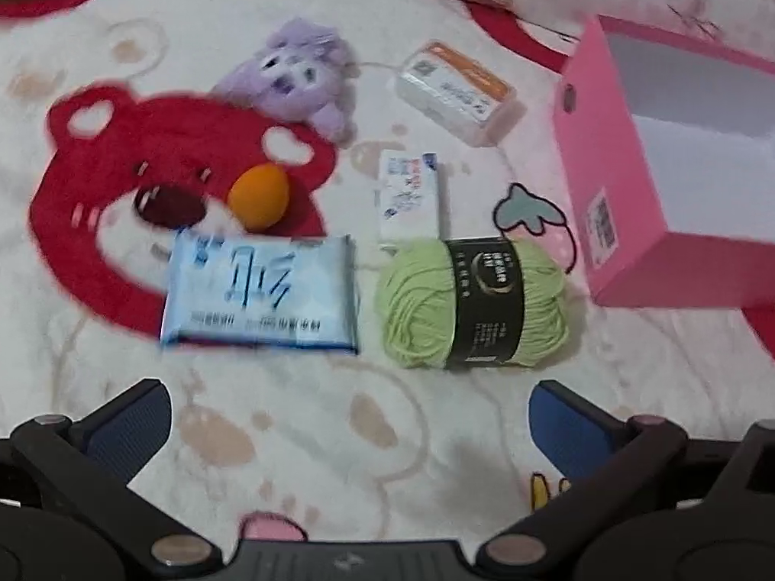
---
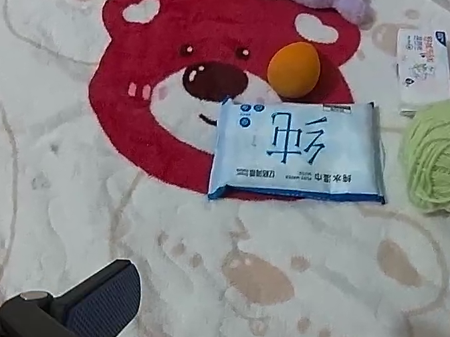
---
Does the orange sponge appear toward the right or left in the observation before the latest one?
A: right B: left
B
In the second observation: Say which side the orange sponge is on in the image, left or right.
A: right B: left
A
